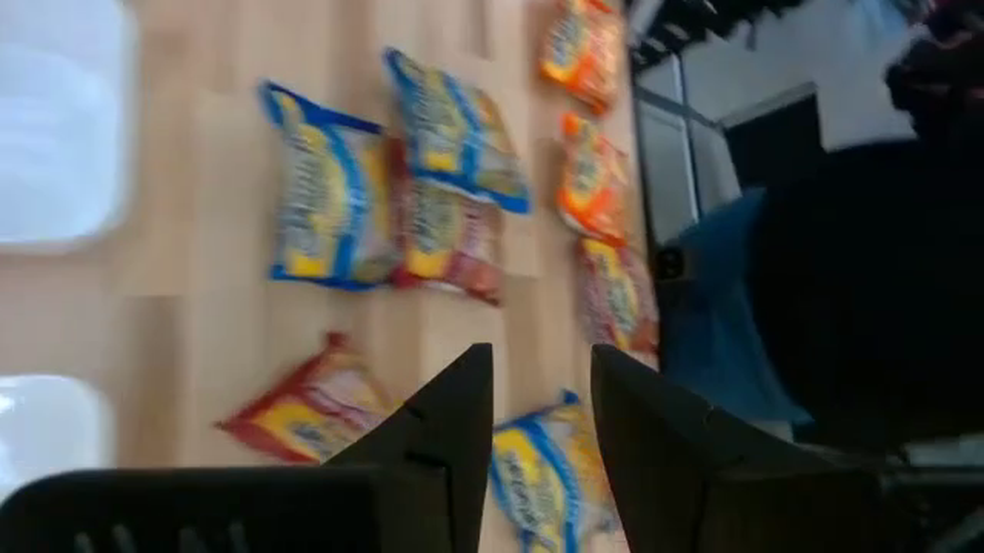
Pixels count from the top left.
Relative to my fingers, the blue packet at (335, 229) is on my left.
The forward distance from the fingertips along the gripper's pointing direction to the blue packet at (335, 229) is two hundred thirty-eight millimetres.
